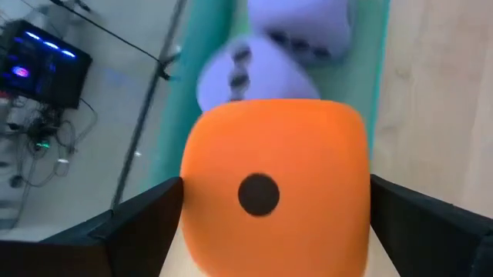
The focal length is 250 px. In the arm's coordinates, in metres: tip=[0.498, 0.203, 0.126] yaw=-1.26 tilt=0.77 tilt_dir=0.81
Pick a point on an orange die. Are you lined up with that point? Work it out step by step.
Orange die: pixel (274, 208)
Going straight down, the gripper lands at: (271, 184)
Offset right in the image: about 0.004 m
Offset up in the image: about -0.011 m
Image right, in the arm's axes = (cos(yaw), sin(yaw)) = (cos(-1.26), sin(-1.26)) = (0.306, -0.952)
Image up, in the arm's axes = (-sin(yaw), cos(yaw)) = (0.952, 0.306)
Move = offset right * image right + offset up * image up = 0.004 * (0.306, -0.952) + (-0.011) * (0.952, 0.306) = (-0.009, -0.007) m
Goal = tip + move = (0.498, 0.203) + (-0.009, -0.007) = (0.489, 0.196) m
Distance to move = sqrt((-0.009)^2 + (-0.007)^2) = 0.011 m
Lined up (within 0.02 m)? 0.011 < 0.02, so yes
